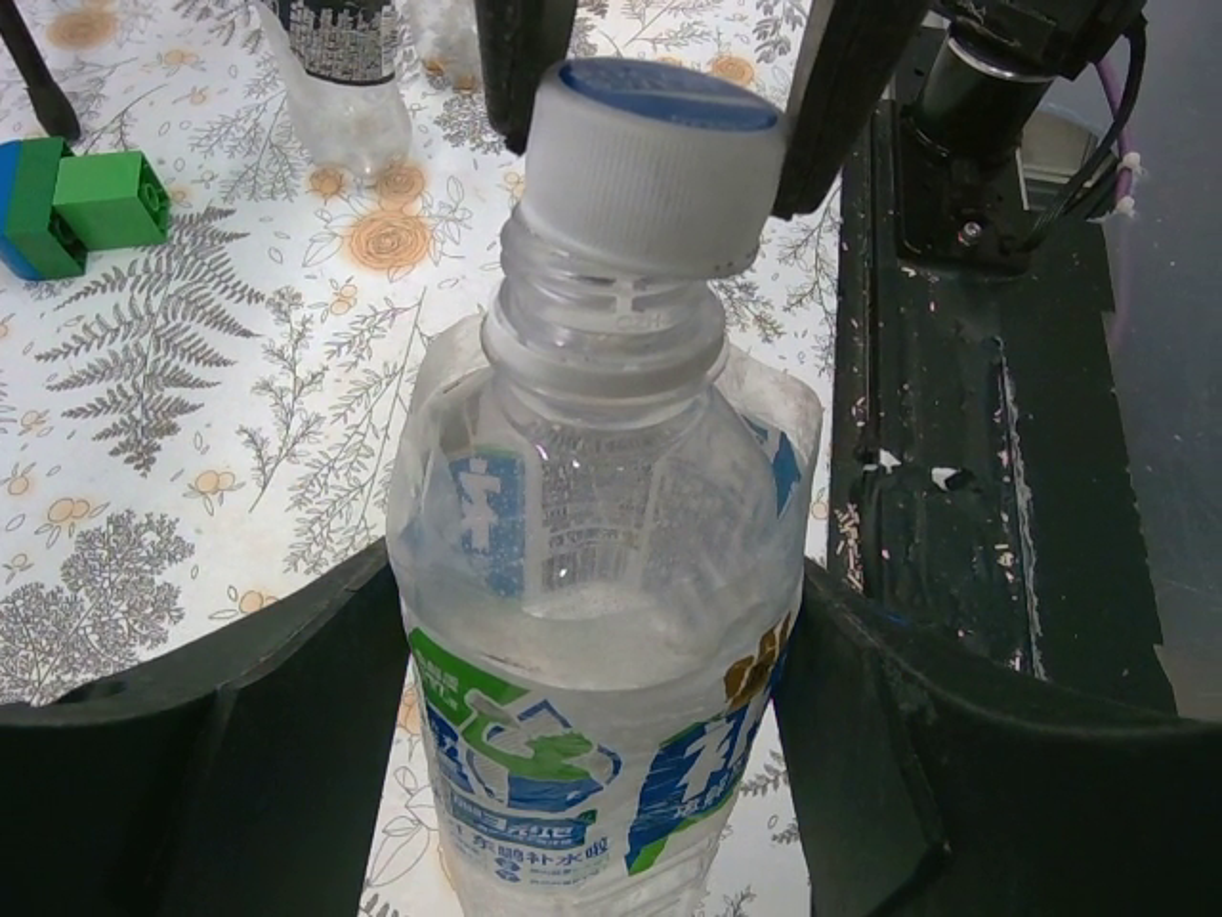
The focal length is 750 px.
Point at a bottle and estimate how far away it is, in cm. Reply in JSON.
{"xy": [600, 497], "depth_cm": 10.2}
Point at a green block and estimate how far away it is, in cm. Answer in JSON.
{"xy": [111, 199], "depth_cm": 35.4}
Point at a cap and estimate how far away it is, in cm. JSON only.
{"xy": [655, 161], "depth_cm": 7.4}
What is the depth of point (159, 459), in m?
0.327
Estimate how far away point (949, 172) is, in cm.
42.5
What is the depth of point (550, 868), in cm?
12.8
